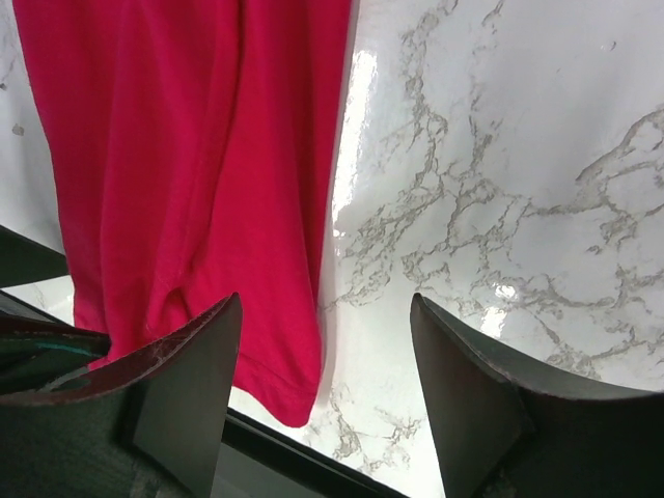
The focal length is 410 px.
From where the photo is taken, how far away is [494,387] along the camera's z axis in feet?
0.245

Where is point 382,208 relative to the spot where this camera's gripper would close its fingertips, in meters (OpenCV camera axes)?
(0.024, -0.038, 0.020)

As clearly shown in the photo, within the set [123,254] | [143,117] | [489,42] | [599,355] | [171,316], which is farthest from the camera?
[171,316]

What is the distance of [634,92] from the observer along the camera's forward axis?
0.404 ft

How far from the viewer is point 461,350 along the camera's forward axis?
93 millimetres

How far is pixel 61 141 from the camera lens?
0.210 m

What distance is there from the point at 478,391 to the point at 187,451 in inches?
2.62

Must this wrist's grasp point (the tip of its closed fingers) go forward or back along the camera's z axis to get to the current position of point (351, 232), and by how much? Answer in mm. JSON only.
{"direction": "forward", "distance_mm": 30}

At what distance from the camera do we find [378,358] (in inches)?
7.82

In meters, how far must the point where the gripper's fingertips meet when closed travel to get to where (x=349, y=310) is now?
0.048

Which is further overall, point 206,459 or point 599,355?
point 599,355

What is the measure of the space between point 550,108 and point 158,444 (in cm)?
14.6

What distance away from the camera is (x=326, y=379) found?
0.713 feet

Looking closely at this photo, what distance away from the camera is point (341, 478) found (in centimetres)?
24.9

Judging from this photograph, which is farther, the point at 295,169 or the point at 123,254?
the point at 123,254

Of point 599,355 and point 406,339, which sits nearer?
point 599,355

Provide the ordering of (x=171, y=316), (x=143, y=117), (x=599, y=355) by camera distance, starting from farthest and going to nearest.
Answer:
(x=171, y=316) > (x=143, y=117) > (x=599, y=355)

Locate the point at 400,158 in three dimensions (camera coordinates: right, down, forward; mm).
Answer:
(28, -36, 158)

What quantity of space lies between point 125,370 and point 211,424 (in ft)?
0.126

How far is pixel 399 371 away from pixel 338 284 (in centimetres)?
5.2

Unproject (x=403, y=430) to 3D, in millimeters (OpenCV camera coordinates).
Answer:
(38, 93, 209)

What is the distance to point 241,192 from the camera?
18.7cm

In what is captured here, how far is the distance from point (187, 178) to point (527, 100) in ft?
0.467

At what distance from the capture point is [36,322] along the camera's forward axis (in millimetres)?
192

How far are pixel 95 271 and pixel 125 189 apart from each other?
0.068 metres

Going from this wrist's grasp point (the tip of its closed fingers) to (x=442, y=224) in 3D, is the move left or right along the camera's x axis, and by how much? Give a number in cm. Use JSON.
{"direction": "right", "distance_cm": 4.7}

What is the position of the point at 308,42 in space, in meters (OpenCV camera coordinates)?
(-0.008, -0.077, 0.149)
